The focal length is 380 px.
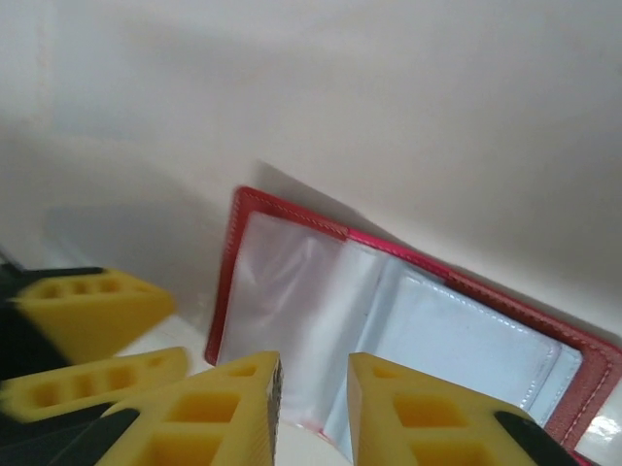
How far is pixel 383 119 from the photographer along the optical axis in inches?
6.05

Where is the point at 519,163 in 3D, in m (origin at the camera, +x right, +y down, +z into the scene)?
(0.071, -0.024, 0.129)

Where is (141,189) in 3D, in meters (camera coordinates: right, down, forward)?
(-0.110, -0.028, 0.250)

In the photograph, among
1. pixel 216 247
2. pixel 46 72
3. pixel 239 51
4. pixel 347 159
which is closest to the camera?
pixel 347 159

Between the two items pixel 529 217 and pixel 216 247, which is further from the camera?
pixel 216 247

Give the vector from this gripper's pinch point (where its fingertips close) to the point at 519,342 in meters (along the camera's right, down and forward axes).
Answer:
(0.072, 0.005, 0.038)

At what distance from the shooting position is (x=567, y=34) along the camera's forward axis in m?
0.118

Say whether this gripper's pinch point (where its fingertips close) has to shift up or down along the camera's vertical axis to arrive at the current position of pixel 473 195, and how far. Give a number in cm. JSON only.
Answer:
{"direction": "up", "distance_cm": 4.7}

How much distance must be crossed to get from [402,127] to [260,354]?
0.344 feet

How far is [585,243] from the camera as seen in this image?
121mm

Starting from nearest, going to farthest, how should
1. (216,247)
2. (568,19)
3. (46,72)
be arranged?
(568,19) → (216,247) → (46,72)

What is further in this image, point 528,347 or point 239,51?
point 239,51

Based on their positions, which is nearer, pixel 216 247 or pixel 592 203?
pixel 592 203

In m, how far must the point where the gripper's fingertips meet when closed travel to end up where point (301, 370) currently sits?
0.095

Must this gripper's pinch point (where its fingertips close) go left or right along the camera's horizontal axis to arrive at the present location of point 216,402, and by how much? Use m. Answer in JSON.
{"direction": "left", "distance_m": 0.019}

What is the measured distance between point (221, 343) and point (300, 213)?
0.290ft

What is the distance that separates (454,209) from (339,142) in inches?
2.21

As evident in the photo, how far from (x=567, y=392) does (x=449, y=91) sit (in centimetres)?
11.1

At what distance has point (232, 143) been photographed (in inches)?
7.87

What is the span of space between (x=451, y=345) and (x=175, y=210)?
17.1 cm

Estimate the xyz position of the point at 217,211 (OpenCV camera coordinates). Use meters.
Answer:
(-0.051, -0.012, 0.212)

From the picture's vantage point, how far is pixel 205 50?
203 mm

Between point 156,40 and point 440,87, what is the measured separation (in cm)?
17.3

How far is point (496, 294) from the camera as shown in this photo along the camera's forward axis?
0.136 metres

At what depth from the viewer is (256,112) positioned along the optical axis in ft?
0.620

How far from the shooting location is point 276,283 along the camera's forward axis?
18.8cm

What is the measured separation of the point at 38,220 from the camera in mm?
345
